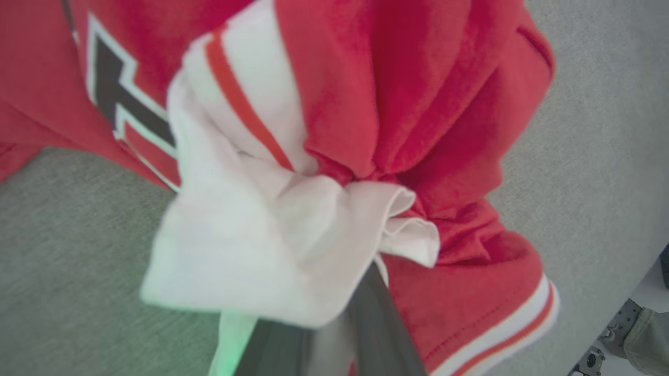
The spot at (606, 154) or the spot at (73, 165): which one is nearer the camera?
the spot at (73, 165)
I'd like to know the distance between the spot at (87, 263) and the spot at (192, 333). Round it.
0.05m
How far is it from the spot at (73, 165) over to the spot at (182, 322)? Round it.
0.07m
